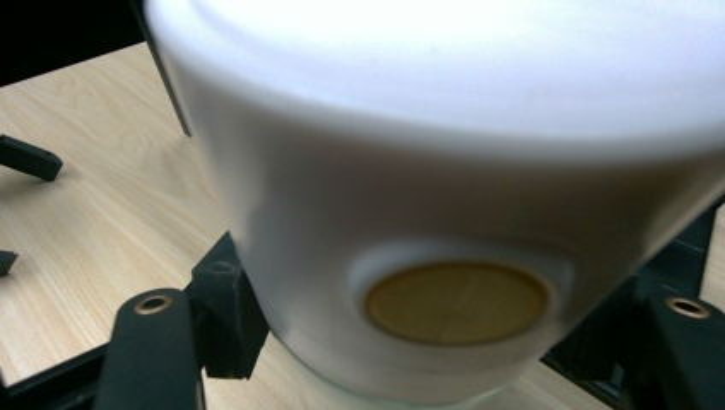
camera distance: the spot at pixel (24,328) less than the spot at pixel (43,152)?
yes
Work out how much farther the spot at pixel (127,77) lies from the camera than the spot at pixel (180,253) does. (in cm) Roughly is fine. Use a full sentence.
How much farther the spot at pixel (127,77) is than the spot at pixel (180,253) from the camera: 16 cm.
Estimate how far the spot at pixel (542,376) lies from the spot at pixel (24,328) in the physical scene. (in cm) Roughly is fine. Use a full sentence.
The straight-line distance between the spot at pixel (24,328) and the spot at pixel (542,376) is 30 cm.
How far are the spot at pixel (180,253) and the spot at pixel (614,301) from each other, in cm? Roughly is fine. Use a full sentence.
The vector from the spot at pixel (180,253) to the spot at pixel (614,301) has a length of 25 cm.
